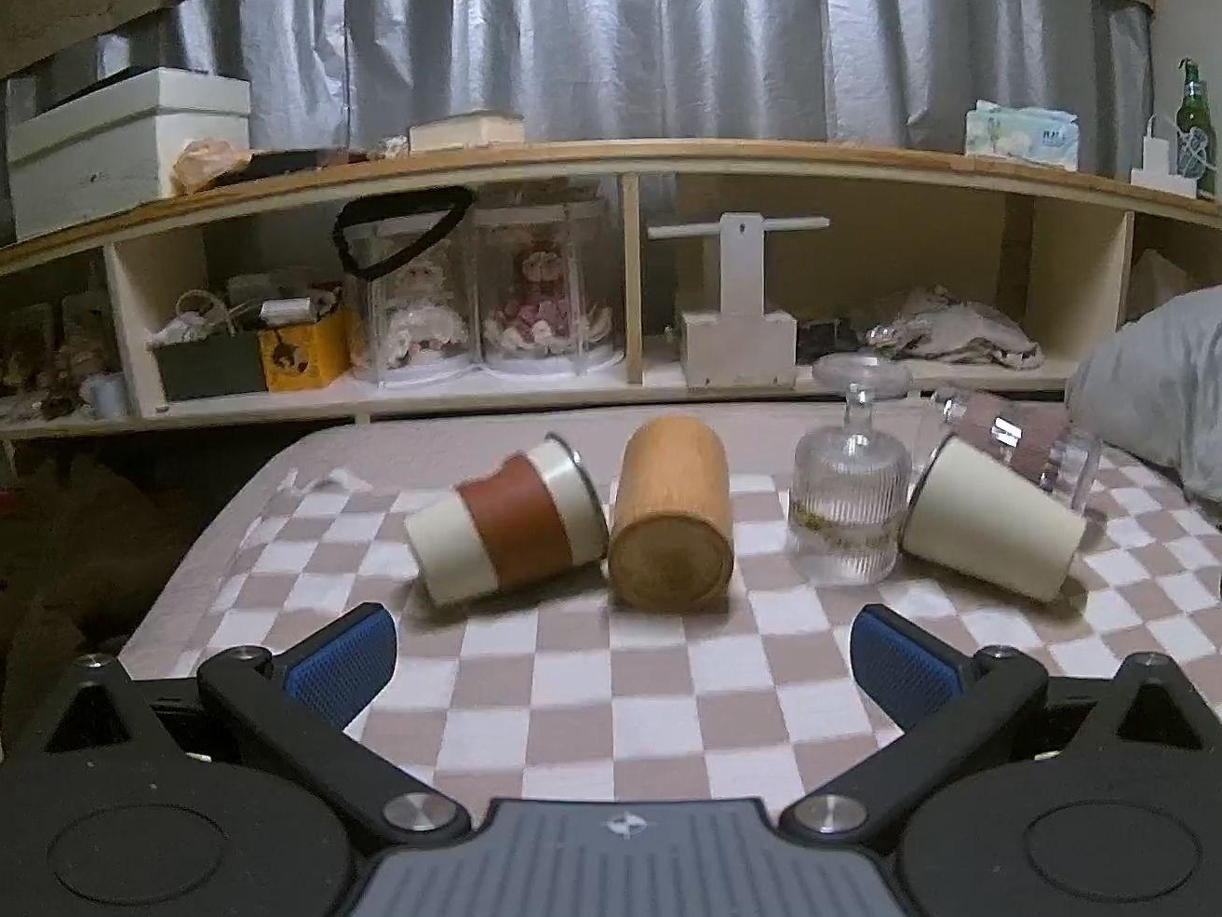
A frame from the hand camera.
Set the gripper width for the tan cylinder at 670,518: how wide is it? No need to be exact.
6 cm
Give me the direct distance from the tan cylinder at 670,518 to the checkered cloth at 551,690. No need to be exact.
11 cm
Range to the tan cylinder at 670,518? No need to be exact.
35 cm
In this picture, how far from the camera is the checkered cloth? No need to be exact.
33 cm
